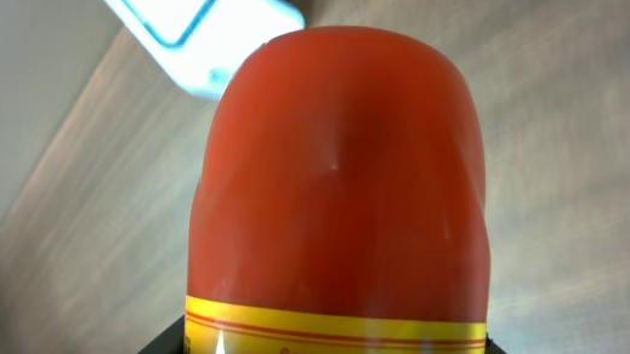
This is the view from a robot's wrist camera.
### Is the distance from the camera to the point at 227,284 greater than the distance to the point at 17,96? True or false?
False.

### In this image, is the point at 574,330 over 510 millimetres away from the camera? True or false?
False.

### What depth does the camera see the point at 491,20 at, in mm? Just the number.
222

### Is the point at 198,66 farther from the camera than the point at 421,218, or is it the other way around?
point at 198,66

